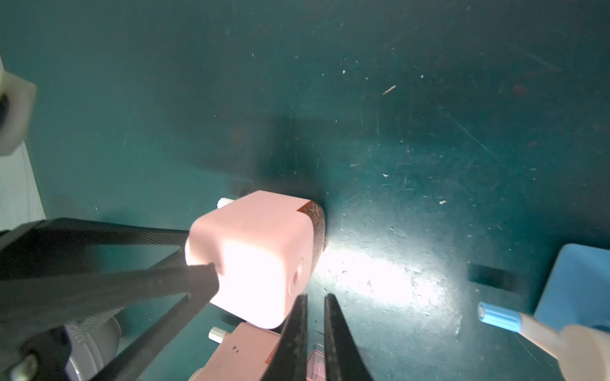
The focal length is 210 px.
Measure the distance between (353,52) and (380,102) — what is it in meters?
0.037

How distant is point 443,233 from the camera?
0.495 feet

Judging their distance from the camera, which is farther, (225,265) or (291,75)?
(291,75)

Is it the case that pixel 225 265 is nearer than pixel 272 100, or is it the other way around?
pixel 225 265

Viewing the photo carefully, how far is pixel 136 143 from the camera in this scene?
0.251m

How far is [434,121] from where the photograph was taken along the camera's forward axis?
0.139 m

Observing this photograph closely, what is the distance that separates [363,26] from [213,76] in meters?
0.132

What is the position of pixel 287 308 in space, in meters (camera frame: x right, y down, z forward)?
(-0.011, 0.062, 0.119)

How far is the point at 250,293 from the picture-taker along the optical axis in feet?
0.374

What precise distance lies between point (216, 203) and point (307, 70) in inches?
5.91

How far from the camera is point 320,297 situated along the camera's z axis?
201 millimetres

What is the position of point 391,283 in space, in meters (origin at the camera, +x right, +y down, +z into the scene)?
(0.068, 0.071, 0.173)

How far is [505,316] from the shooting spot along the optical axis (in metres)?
0.127

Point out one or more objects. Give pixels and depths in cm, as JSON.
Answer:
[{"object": "tray", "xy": [315, 219], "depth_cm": 15.8}]

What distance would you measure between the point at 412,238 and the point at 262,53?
0.178 m

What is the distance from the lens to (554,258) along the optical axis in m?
0.131

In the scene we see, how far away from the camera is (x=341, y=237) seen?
180 mm

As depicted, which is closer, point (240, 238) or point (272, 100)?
point (240, 238)
